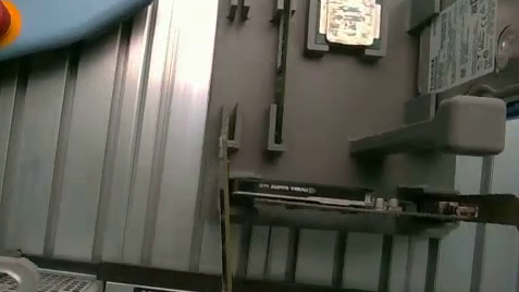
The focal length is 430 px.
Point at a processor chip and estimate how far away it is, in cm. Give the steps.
Position in the image: (351, 14)
Endpoints: (325, 17), (379, 17)
Span in the image = 379 - 325 = 54 px
Real span ≈ 4.4 cm
Depth = focal length × real span / span in the image = 430 × 4.4 / 54 = 35.0 cm
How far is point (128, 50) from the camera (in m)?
0.353
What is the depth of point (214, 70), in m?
0.351
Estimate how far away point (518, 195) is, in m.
0.363
